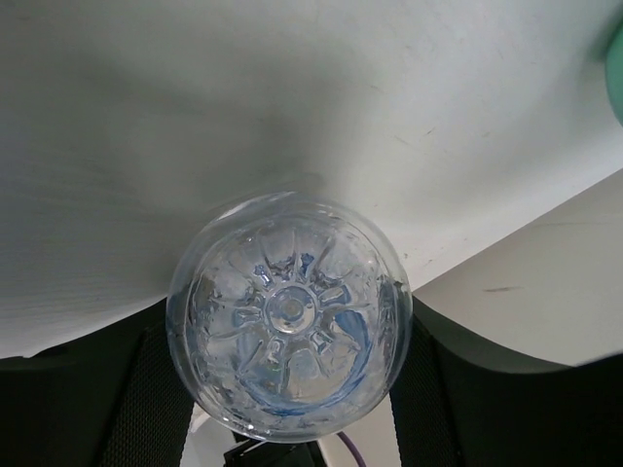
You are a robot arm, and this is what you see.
The camera's distance to the blue label at (352, 337) comes out to 10.3 cm.
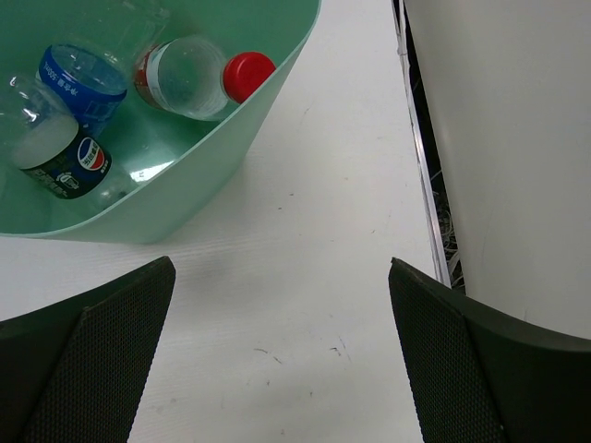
The camera's distance to the blue-labelled bottle at (84, 76) comes out to 27.9 cm.
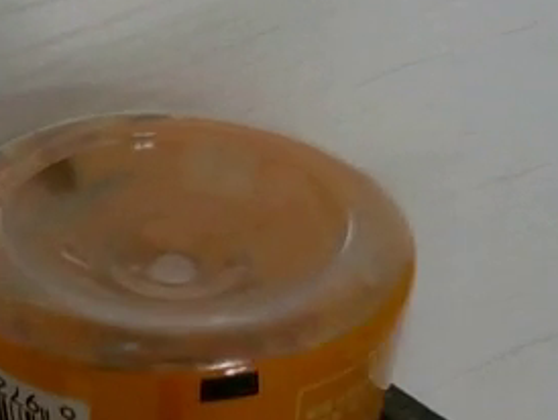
The camera's distance to the point at (170, 135) comes out to 12.4 cm.
